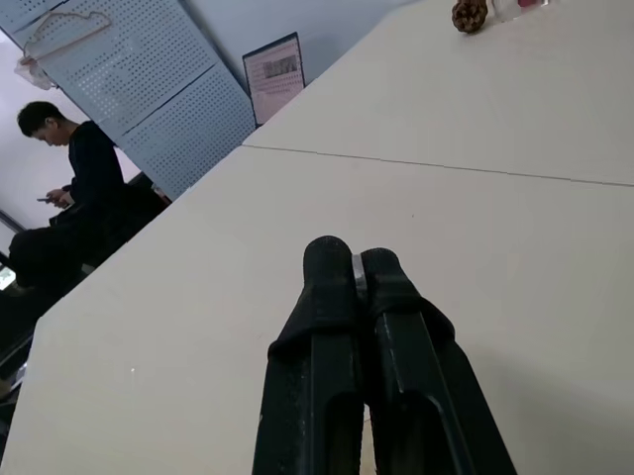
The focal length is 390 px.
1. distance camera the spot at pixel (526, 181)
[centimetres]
22.8 centimetres, roughly.
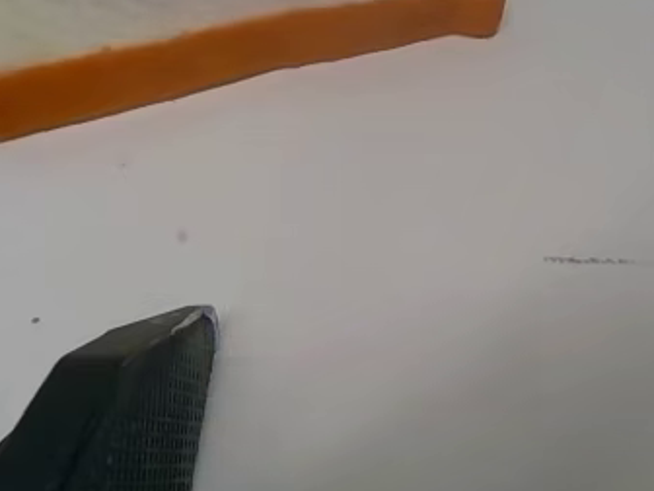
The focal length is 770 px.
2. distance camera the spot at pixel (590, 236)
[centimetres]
12.8 centimetres, roughly.
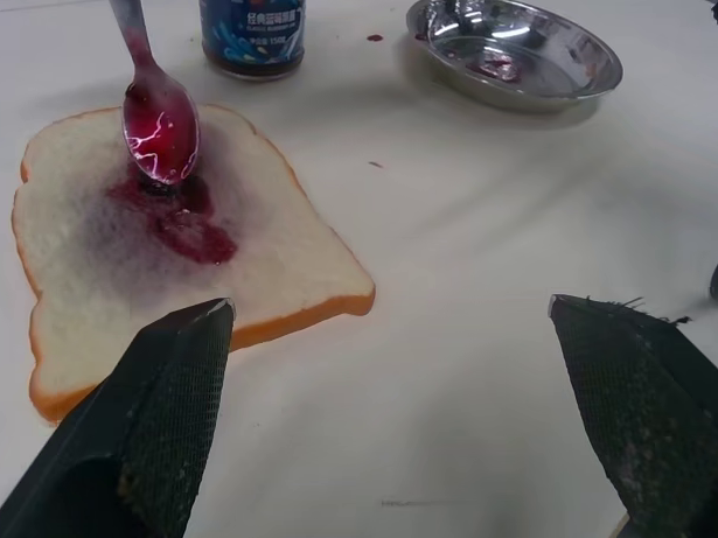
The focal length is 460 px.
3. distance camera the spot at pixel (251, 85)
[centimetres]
26.2 centimetres, roughly.
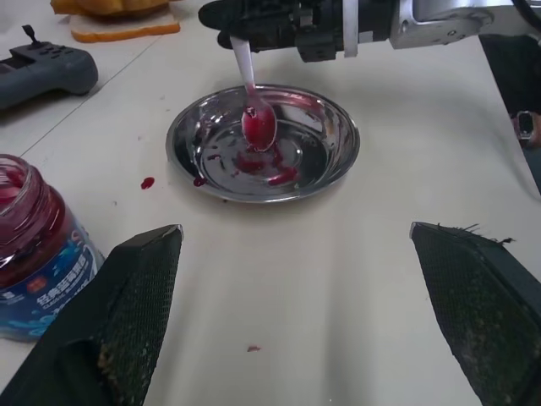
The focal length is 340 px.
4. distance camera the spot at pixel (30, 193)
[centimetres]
13.4 centimetres, roughly.
